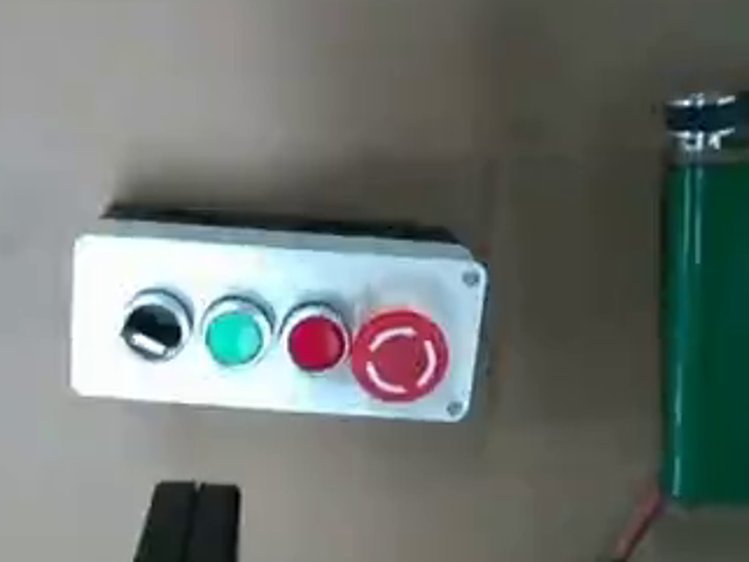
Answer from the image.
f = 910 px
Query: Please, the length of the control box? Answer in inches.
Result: 6.7 inches
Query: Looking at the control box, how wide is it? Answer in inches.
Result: 2.9 inches
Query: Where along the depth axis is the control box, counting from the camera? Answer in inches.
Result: 14.6 inches
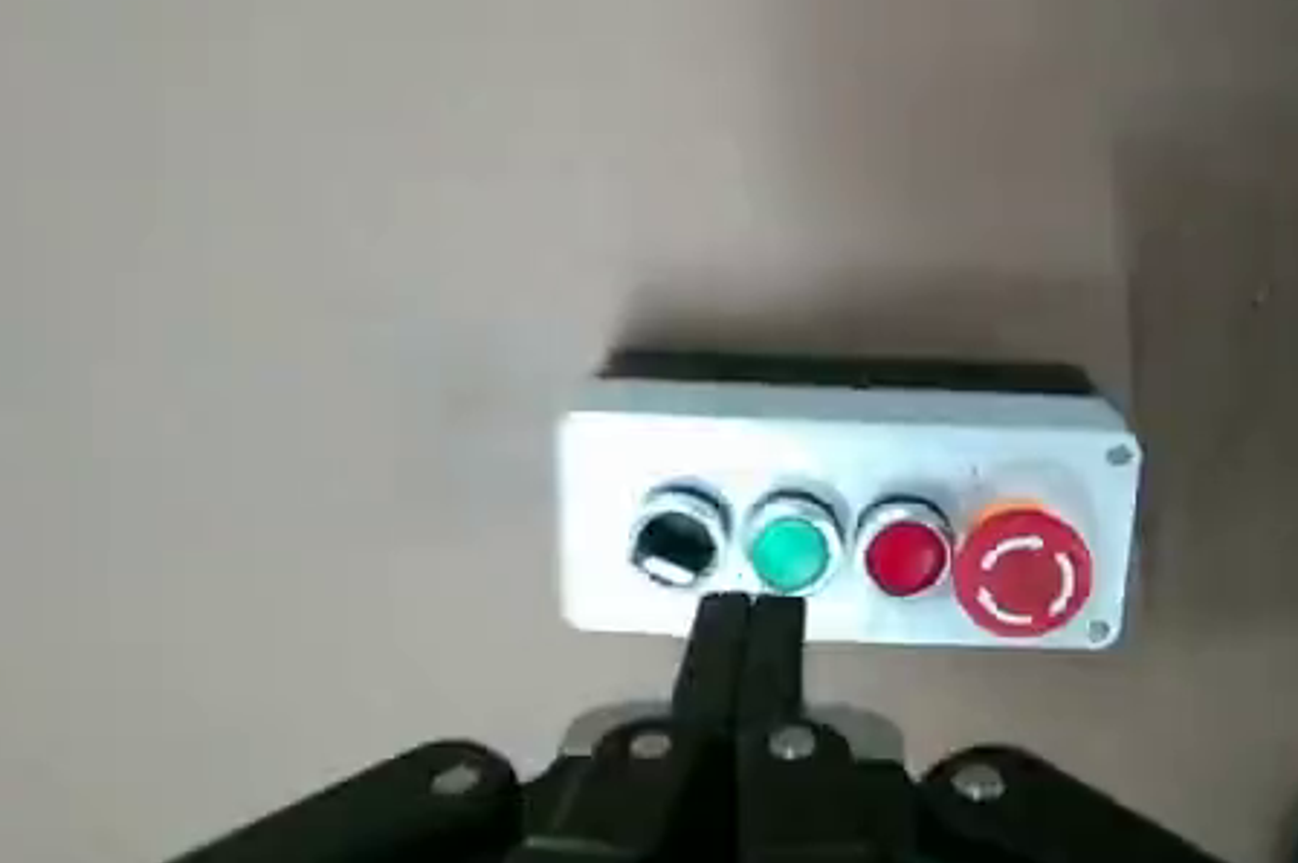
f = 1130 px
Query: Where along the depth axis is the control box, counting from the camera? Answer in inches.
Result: 13.3 inches
